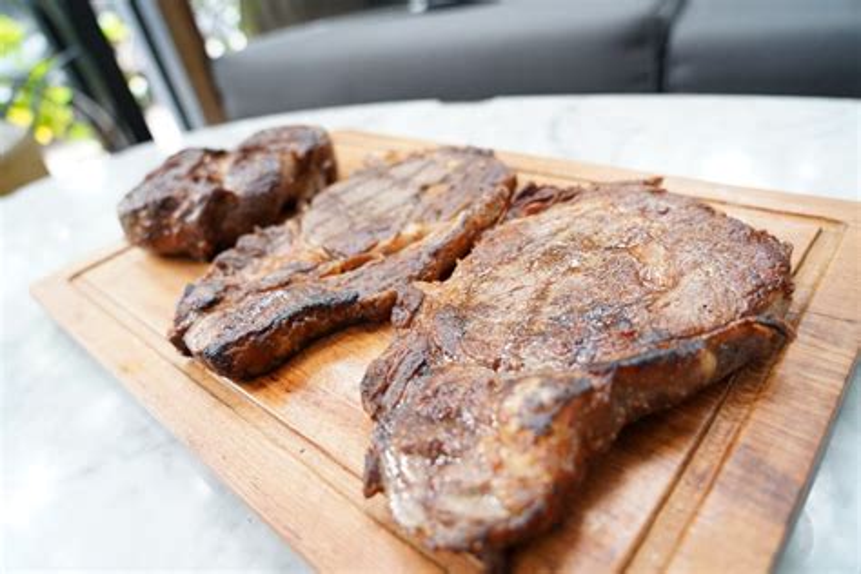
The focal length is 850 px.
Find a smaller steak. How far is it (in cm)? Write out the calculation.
Position in the image: (338, 260)
Opposite edges: (178, 347), (509, 169)
Apparent span = sqrt((509 - 178)^2 + (347 - 169)^2) = 376 px
Real span ≈ 17.0 cm
Distance = focal length * real span / apparent span = 850 * 17.0 / 376 = 38.4 cm
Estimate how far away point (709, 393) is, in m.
0.29
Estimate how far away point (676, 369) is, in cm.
27.6
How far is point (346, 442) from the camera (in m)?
0.31
